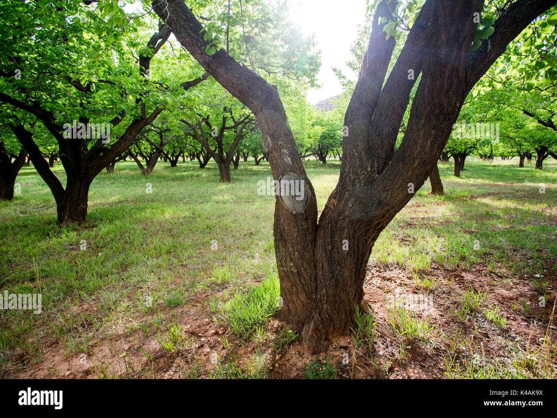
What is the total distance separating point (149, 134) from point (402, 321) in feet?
83.8

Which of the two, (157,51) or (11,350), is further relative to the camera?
(157,51)

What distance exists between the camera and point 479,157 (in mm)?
35381

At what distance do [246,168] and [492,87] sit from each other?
28293 millimetres

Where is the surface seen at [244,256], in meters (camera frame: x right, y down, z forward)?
(-0.72, 1.01, 5.12)

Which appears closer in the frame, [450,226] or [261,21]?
[261,21]

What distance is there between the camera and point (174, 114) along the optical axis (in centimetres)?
738

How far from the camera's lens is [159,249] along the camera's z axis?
544 cm

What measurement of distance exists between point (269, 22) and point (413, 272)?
4.19m

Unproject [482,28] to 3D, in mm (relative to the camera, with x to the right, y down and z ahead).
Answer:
(1673, -1479, 1940)

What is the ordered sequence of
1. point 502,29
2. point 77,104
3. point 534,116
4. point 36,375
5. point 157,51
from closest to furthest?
point 502,29
point 36,375
point 77,104
point 157,51
point 534,116

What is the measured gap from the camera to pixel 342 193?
2508 millimetres

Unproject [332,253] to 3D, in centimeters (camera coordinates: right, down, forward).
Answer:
(58, 48, 254)

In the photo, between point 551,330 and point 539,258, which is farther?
point 539,258

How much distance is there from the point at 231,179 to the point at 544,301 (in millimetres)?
18067

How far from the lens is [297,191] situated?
2438 millimetres

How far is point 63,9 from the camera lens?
5281 millimetres

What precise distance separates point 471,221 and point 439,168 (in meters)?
26.3

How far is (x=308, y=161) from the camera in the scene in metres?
46.8

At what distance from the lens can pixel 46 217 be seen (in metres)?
7.90

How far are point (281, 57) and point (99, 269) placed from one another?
11.8 m

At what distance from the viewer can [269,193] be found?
1318 centimetres

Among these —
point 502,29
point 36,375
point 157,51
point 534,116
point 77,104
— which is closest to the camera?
point 502,29
